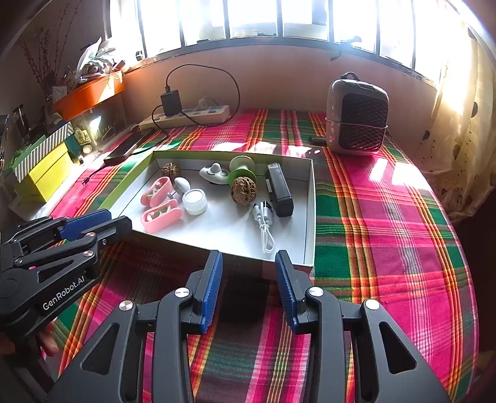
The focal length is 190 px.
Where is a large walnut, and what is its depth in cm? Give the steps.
Location: (243, 189)
Opposite edges: (243, 176), (243, 205)
Size in pixels = 205 - 176 = 29 px
Real size ~ 3.2 cm
Distance = focal length * real size / size in pixels = 190 * 3.2 / 29 = 21.0 cm
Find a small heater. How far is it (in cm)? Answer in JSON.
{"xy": [357, 105], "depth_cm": 22.7}
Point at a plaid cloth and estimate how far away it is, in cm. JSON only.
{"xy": [388, 244], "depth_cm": 16.8}
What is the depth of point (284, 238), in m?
0.186
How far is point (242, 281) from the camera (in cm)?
15.9
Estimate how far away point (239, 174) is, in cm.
22.0
